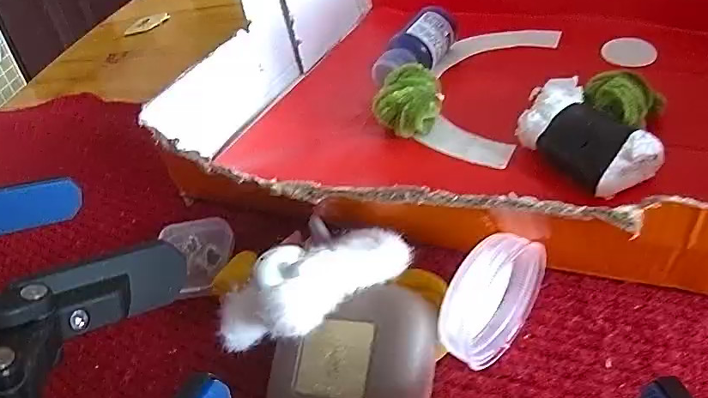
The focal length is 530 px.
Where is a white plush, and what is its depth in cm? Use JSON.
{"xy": [316, 292], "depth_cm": 13.8}
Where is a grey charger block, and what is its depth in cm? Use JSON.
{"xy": [350, 373], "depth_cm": 14.1}
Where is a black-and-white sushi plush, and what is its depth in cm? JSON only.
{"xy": [595, 146], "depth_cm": 19.4}
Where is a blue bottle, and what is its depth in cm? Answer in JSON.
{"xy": [420, 39], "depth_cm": 26.7}
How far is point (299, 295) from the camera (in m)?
0.14
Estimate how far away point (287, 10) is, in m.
0.28
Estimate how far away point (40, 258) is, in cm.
23.3
